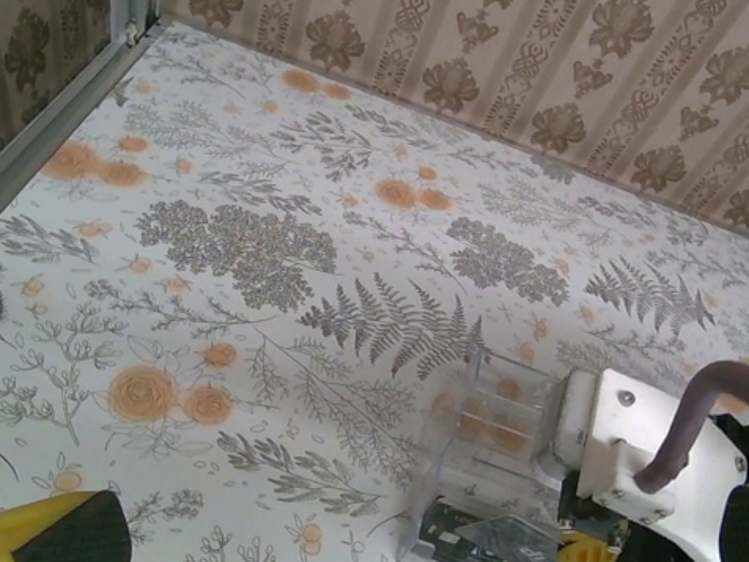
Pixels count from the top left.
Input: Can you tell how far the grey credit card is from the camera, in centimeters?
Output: 35.4
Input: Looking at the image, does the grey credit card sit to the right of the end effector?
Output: Yep.
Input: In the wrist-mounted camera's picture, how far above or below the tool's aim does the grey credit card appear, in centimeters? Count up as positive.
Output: -21.4
